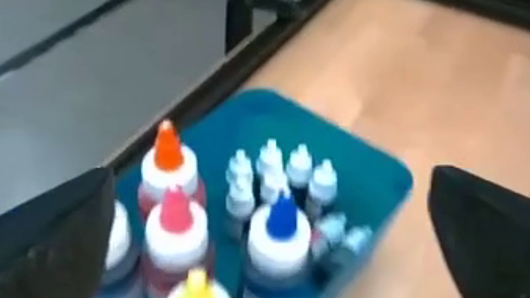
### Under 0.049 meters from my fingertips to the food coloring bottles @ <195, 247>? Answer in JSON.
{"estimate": false}

